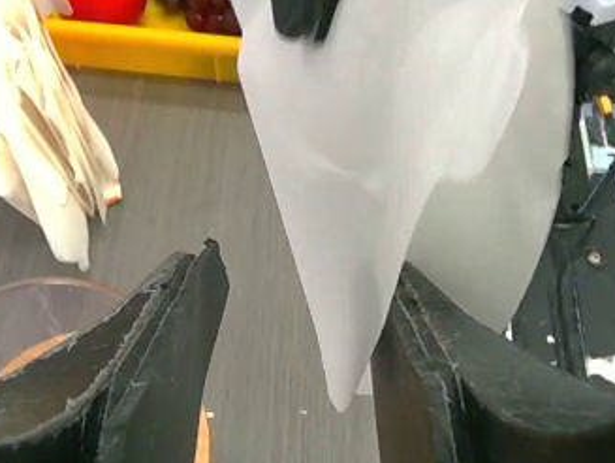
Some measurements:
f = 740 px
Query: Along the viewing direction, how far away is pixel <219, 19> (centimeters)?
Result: 58 cm.
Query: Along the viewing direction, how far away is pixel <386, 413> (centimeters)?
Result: 12 cm.
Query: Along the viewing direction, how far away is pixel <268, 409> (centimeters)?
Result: 50 cm.
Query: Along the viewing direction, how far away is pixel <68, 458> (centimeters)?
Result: 6 cm.
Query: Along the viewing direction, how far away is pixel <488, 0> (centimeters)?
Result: 12 cm.
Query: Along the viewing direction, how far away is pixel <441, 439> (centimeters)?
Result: 8 cm.
